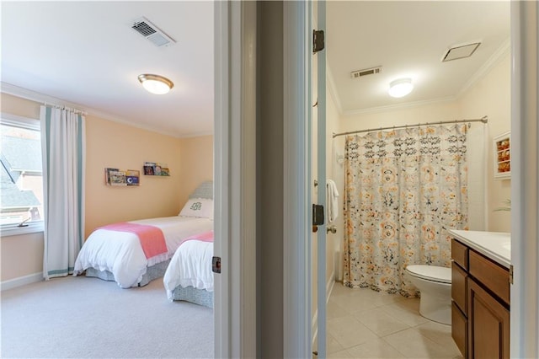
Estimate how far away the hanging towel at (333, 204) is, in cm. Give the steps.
Endpoints: (331, 179), (331, 223)
Physical size ~ 39.1 cm
Apparent size = 223 - 179 = 44 px
Focal length ~ 240 px
Depth = focal length * physical size / apparent size = 240 * 39.1 / 44 = 213.3 cm
